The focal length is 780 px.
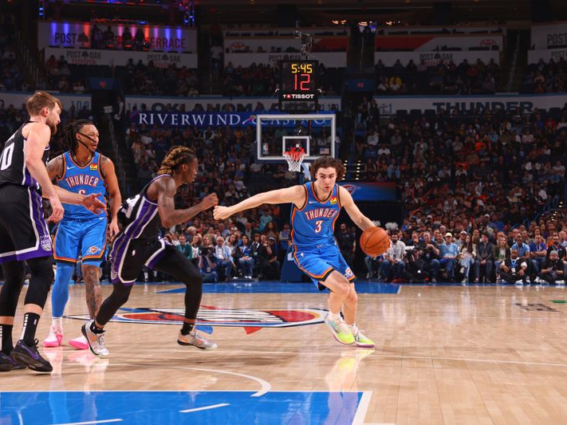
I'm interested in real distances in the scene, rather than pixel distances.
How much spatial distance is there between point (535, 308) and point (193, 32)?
2430 cm

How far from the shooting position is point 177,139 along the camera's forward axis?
27.6 meters

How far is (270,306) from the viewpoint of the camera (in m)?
12.2

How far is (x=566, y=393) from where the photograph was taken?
5.36m

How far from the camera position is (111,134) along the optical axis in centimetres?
2844

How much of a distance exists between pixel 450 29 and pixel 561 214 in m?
12.6

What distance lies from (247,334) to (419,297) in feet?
21.2

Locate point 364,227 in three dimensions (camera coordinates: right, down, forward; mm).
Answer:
(817, 152, 7854)

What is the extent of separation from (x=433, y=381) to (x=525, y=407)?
0.96 m

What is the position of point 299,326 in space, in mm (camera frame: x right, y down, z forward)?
(194, 1385, 9494)

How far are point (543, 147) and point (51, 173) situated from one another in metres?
21.5

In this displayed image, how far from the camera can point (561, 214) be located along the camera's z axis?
22.5m

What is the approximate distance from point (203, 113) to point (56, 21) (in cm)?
879

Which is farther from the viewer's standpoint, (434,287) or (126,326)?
(434,287)

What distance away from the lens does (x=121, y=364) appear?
6548 mm

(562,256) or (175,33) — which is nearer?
(562,256)

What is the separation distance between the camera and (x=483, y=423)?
451 centimetres

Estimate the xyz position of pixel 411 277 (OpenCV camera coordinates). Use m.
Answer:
(3.13, 1.60, 19.17)

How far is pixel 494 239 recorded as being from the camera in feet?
63.8

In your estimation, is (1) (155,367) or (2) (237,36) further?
(2) (237,36)

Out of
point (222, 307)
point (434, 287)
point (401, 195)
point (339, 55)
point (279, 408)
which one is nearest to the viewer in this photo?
point (279, 408)

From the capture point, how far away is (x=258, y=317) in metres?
10.5

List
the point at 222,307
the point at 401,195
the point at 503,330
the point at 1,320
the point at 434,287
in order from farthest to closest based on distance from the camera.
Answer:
the point at 401,195 → the point at 434,287 → the point at 222,307 → the point at 503,330 → the point at 1,320
